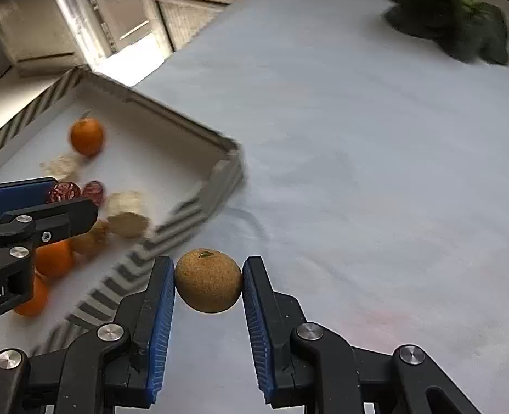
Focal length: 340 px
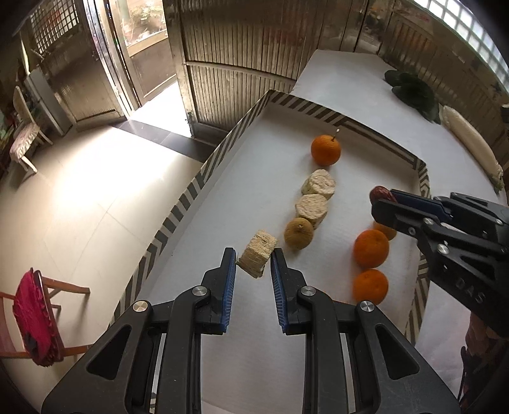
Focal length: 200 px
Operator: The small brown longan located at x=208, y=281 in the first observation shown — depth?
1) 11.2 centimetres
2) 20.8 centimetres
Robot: 1
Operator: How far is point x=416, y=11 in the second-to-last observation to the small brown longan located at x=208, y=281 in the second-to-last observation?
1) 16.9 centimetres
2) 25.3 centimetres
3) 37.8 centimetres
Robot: 3
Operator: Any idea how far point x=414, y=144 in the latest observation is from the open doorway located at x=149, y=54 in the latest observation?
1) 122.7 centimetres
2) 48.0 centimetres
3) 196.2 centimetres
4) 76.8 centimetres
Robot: 3
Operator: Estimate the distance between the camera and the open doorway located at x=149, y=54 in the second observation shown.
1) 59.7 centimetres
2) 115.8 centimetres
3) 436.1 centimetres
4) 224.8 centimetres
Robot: 2
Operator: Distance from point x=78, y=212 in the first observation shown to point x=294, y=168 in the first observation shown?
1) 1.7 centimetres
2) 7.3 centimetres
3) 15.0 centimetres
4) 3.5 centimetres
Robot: 3
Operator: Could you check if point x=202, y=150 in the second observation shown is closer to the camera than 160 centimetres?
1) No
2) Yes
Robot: 2
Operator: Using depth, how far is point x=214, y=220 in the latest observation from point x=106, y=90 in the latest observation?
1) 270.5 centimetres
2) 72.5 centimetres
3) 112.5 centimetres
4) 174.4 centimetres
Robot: 4
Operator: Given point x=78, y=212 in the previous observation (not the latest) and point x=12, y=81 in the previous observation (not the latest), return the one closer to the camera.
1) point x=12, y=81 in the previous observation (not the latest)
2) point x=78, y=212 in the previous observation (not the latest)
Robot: 2
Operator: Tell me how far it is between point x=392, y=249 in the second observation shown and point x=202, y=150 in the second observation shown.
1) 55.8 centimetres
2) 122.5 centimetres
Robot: 2
